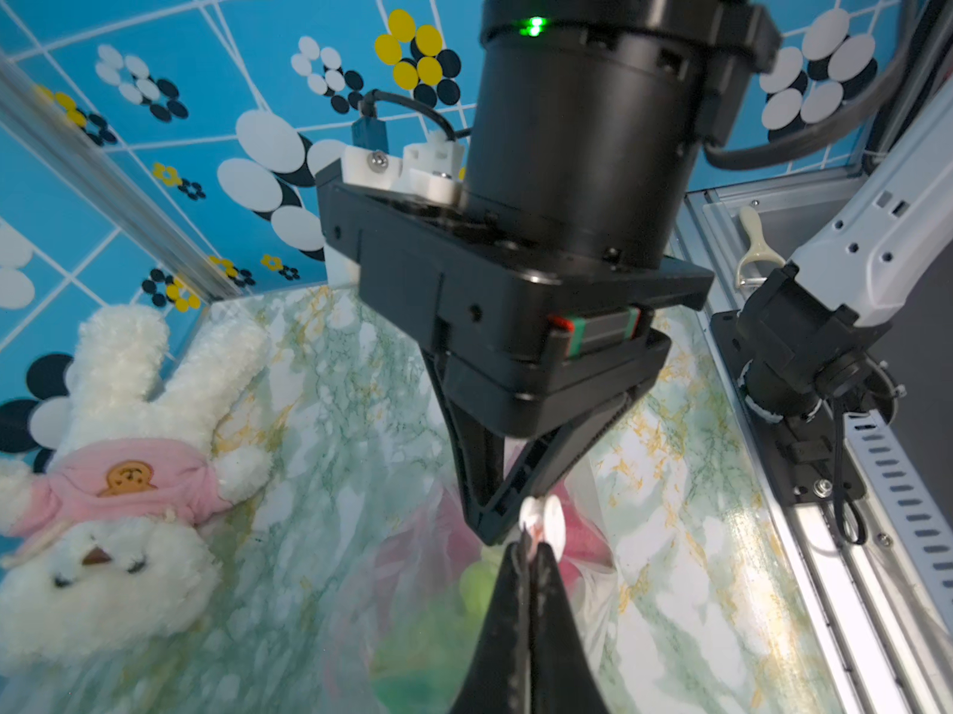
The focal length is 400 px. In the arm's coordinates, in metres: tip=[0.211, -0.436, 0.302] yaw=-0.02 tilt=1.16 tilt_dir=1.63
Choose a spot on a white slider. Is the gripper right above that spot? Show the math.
White slider: pixel (545, 518)
Going straight down, the gripper lands at: (586, 650)
Offset right in the image ≈ 0.005 m (as if seen from straight overhead; perspective puts the point's pixel left of the landing spot)
Offset up in the image ≈ 0.015 m
Image right, in the arm's axes = (cos(yaw), sin(yaw)) = (cos(-0.02), sin(-0.02)) = (1.000, -0.020)
Image up, in the arm's axes = (-sin(yaw), cos(yaw)) = (0.020, 1.000)
Move = offset right * image right + offset up * image up = 0.005 * (1.000, -0.020) + 0.015 * (0.020, 1.000) = (0.005, 0.015) m
Target = tip + move = (0.211, -0.436) + (0.005, 0.015) = (0.216, -0.421) m
Length of the move = sqrt(0.005^2 + 0.015^2) = 0.016 m
Lined up (within 0.02 m)? 0.016 < 0.02, so yes
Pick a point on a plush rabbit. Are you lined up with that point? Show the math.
Plush rabbit: pixel (115, 497)
Going straight down, the gripper lands at: (586, 650)
Offset right in the image ≈ -0.392 m
Offset up in the image ≈ 0.100 m
Image right, in the arm's axes = (cos(yaw), sin(yaw)) = (cos(-0.02), sin(-0.02)) = (1.000, -0.020)
Image up, in the arm's axes = (-sin(yaw), cos(yaw)) = (0.020, 1.000)
Move = offset right * image right + offset up * image up = -0.392 * (1.000, -0.020) + 0.100 * (0.020, 1.000) = (-0.390, 0.108) m
Target = tip + move = (0.211, -0.436) + (-0.390, 0.108) = (-0.179, -0.328) m
Length of the move = sqrt((-0.390)^2 + 0.108^2) = 0.405 m
Lined up (within 0.02 m)? 0.405 >= 0.02, so no
